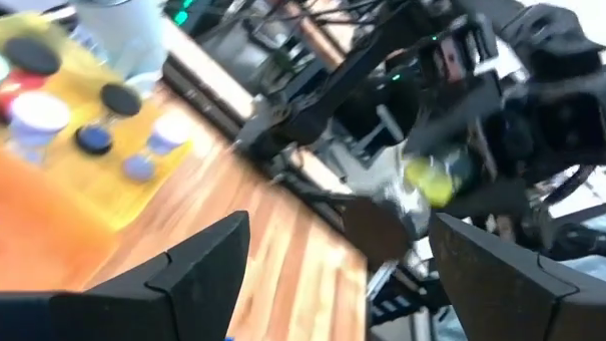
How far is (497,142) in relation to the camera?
0.24 meters

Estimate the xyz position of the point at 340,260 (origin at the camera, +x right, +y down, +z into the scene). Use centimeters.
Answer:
(8.1, 19.6, 70.8)

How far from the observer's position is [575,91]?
20.9 cm

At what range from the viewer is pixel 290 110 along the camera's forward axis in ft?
1.99

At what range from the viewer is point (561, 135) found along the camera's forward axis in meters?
0.22

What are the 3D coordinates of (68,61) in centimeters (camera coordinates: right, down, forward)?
(-32.2, -15.0, 45.1)

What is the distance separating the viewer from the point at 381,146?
7.003ft

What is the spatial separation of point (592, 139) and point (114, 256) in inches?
18.59

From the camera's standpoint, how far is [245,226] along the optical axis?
0.10 meters

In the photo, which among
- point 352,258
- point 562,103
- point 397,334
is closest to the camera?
point 562,103

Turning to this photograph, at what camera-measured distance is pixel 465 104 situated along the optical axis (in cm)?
22.2

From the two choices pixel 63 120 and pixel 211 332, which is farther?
pixel 63 120

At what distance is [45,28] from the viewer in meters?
0.43

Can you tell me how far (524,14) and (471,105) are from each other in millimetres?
171

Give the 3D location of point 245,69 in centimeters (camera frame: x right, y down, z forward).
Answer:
(-44.3, -78.3, 254.5)

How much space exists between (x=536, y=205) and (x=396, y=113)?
1816 mm

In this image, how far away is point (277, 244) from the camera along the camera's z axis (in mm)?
598

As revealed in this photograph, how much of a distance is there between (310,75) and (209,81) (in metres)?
0.99

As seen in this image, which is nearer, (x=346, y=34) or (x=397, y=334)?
(x=346, y=34)

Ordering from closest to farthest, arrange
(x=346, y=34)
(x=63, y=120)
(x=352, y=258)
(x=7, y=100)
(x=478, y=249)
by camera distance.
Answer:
(x=478, y=249), (x=63, y=120), (x=7, y=100), (x=352, y=258), (x=346, y=34)

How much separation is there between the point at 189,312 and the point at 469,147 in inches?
8.86

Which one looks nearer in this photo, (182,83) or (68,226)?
(68,226)

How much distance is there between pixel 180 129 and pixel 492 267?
428 mm
